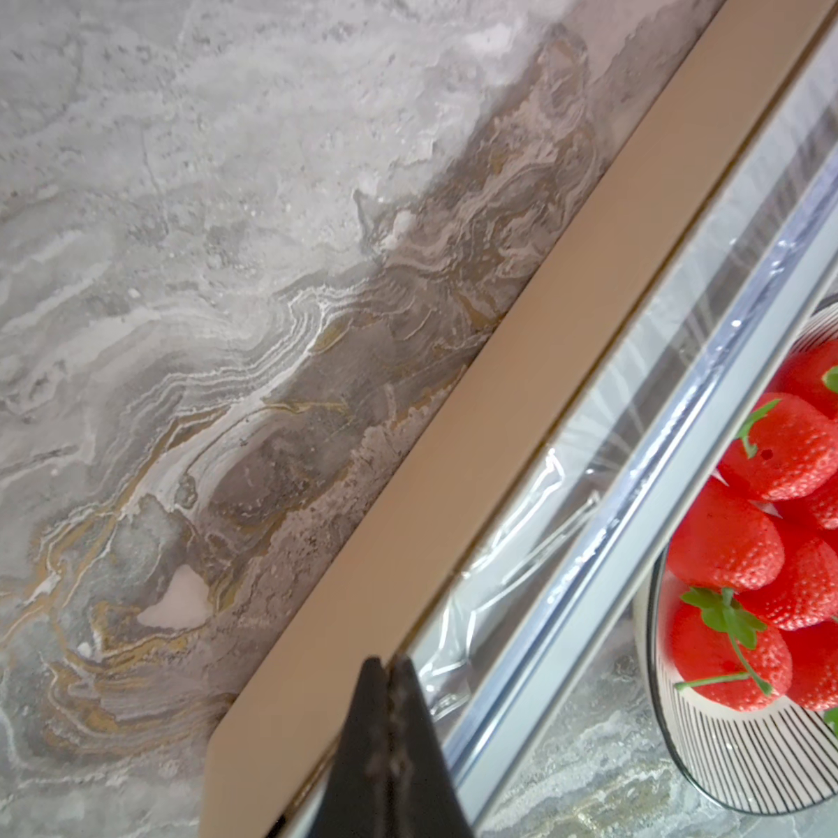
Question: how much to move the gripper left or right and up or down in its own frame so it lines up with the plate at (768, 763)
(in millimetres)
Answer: 166 right, 133 down

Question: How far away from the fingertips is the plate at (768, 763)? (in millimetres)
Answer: 220

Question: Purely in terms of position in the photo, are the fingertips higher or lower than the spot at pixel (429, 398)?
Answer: lower

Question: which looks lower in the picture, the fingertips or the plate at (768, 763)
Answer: the plate at (768, 763)

